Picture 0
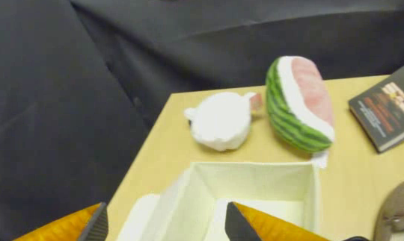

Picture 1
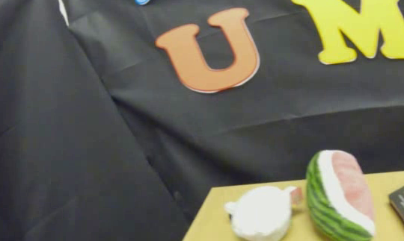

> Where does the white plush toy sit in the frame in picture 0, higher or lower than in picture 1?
higher
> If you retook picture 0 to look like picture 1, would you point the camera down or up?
up
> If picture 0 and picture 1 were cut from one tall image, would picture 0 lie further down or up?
down
